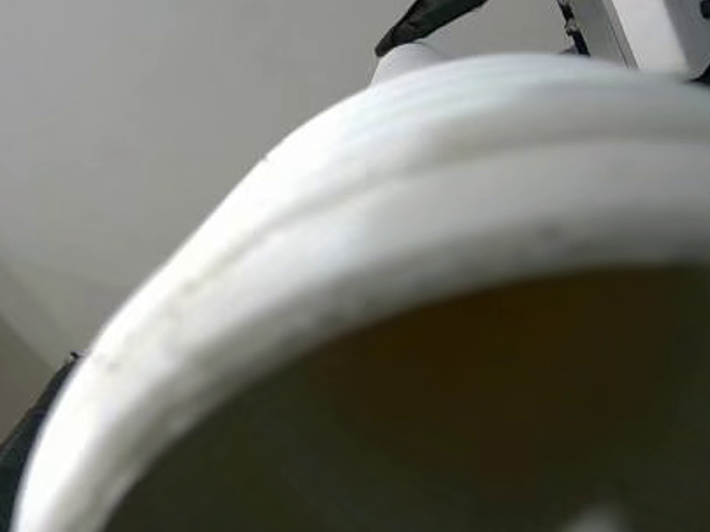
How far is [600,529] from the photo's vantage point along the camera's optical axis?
0.334 feet

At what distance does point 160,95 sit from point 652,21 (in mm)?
609

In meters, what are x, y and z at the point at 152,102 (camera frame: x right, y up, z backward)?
(-0.204, 0.164, -0.721)

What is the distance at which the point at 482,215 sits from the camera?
0.425 feet

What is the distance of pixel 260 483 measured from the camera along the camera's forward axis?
88mm

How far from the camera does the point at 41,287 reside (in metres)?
0.803

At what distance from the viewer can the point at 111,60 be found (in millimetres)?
691

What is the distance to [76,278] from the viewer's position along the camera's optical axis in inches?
31.69

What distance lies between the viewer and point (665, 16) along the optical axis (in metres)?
0.181

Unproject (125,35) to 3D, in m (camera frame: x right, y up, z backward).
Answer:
(-0.217, 0.218, -0.681)

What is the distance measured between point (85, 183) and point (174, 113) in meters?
0.123

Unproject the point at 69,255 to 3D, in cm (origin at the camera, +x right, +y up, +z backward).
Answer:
(-31.4, 1.1, -79.0)

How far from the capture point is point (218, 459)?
8.7 cm

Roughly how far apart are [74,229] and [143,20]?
0.784 feet

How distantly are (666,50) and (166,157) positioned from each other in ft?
2.089

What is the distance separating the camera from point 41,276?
0.797m
